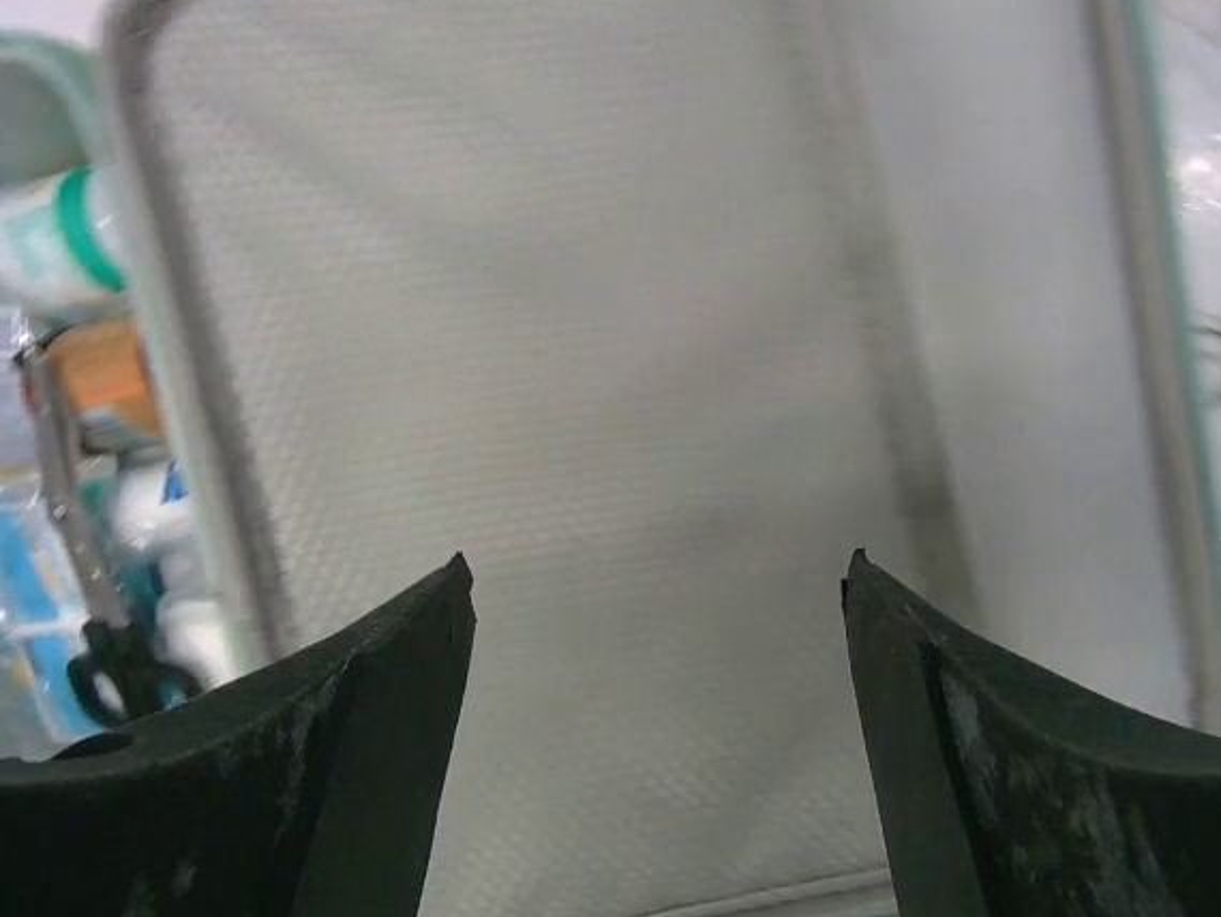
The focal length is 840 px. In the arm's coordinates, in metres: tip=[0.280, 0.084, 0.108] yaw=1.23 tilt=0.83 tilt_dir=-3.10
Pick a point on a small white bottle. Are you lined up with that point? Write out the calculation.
Small white bottle: at (58, 234)
Going straight down, the gripper lands at: (740, 541)
Gap right in the picture ≈ -0.211 m
Gap up in the picture ≈ 0.082 m
Picture right, in the arm's axes = (cos(yaw), sin(yaw)) = (cos(1.23), sin(1.23)) = (0.334, 0.942)
Picture up, in the arm's axes = (-sin(yaw), cos(yaw)) = (-0.942, 0.334)
Move = gap right * picture right + gap up * picture up = -0.211 * (0.334, 0.942) + 0.082 * (-0.942, 0.334) = (-0.148, -0.171) m
Goal = tip + move = (0.280, 0.084) + (-0.148, -0.171) = (0.132, -0.087) m
Length of the move = sqrt((-0.148)^2 + (-0.171)^2) = 0.226 m
Lined up (within 0.02 m)? 0.226 >= 0.02, so no
